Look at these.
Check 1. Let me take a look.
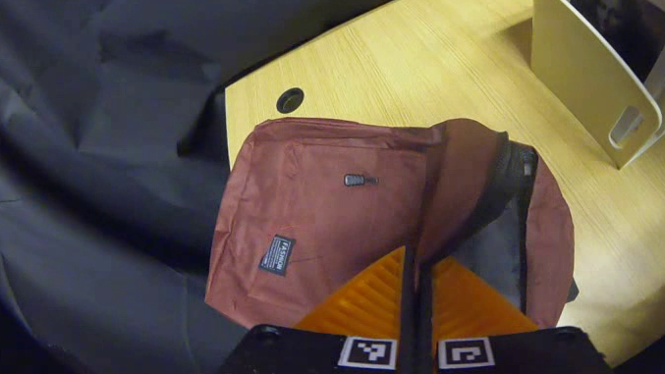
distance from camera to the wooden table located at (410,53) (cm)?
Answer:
47.7 cm
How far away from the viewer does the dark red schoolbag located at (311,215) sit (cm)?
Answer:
37.0 cm
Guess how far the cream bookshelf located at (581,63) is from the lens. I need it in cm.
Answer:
24.4 cm
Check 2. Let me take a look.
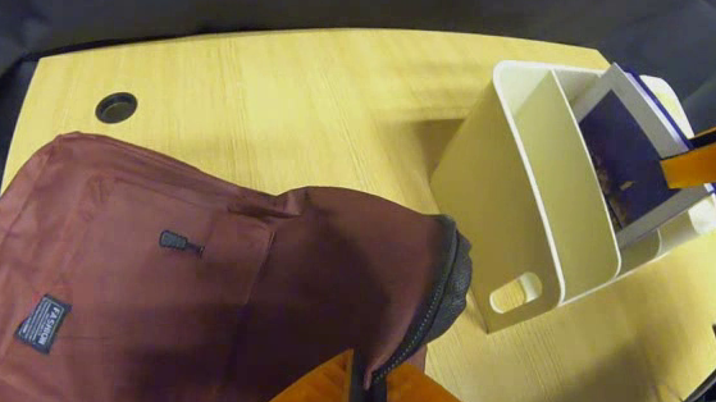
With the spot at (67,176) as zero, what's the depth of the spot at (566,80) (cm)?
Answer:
11.3 cm
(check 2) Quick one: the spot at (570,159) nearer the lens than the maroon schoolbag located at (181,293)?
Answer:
no
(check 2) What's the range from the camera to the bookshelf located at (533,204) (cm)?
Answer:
32.7 cm
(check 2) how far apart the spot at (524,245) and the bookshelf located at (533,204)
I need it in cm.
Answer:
4.5 cm
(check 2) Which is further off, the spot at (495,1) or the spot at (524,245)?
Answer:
the spot at (495,1)
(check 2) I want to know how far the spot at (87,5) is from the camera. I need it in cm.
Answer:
38.7 cm
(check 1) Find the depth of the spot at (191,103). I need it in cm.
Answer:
58.8 cm
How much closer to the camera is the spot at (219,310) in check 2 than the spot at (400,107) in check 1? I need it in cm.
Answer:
13.9 cm
